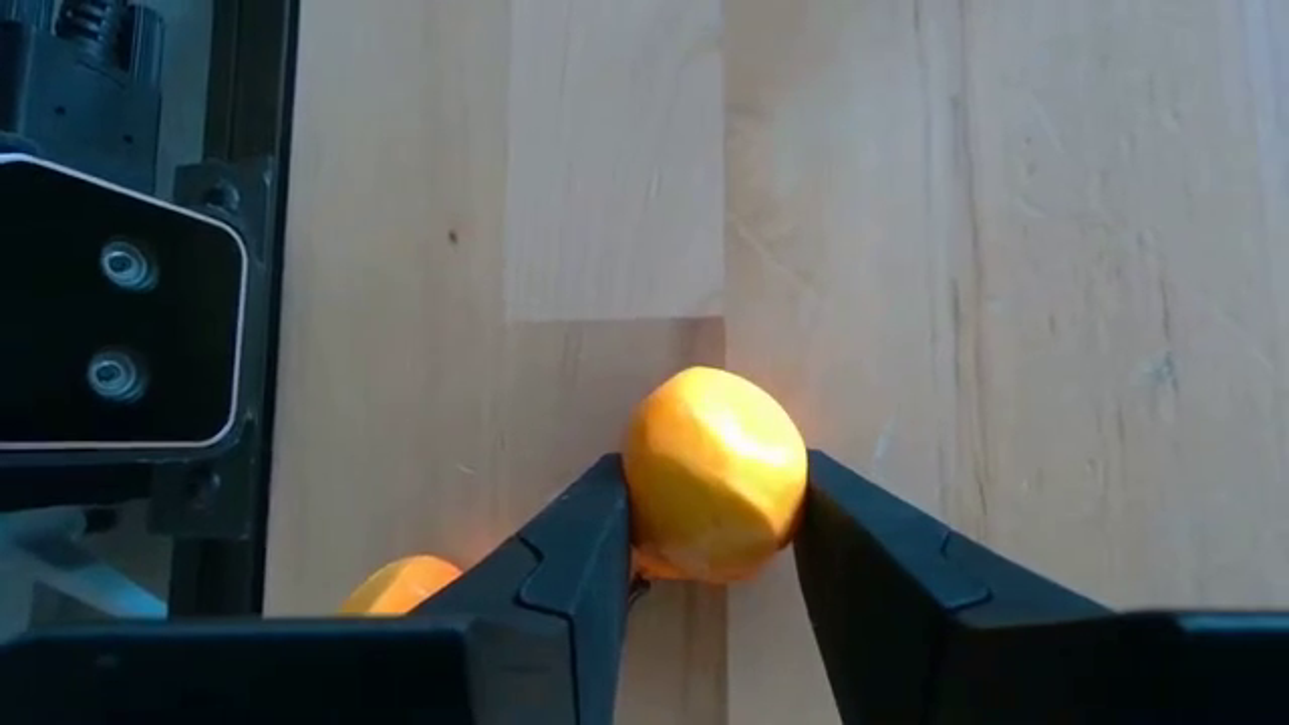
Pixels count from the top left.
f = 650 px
depth to the orange fruit (centimeters) ... 9
